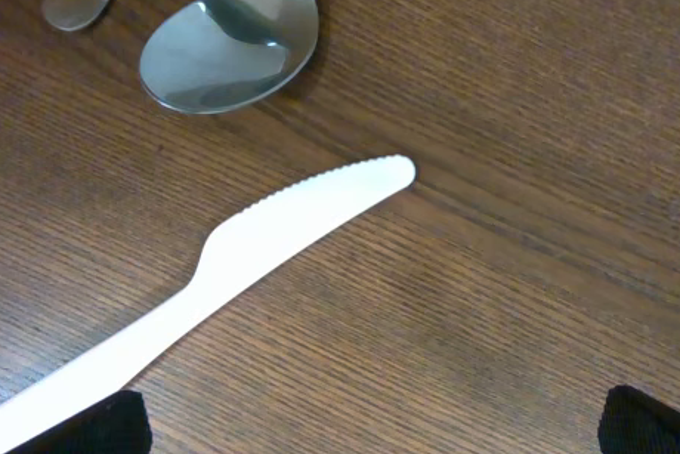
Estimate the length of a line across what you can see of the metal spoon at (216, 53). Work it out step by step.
Actual span ≈ 6.1 cm
Edges: (143, 83), (317, 12)
Span in the image = √((317 - 143)² + (83 - 12)²) = 188 px
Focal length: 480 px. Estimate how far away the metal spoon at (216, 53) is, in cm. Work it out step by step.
Depth = focal length · actual span / span in the image = 480 · 6.1 / 188 = 15.6 cm
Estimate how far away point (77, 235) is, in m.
0.163
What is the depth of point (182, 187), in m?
0.164
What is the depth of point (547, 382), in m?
0.159
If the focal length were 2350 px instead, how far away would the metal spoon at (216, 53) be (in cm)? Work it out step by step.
Depth = focal length · actual span / span in the image = 2350 · 6.1 / 188 = 76.2 cm
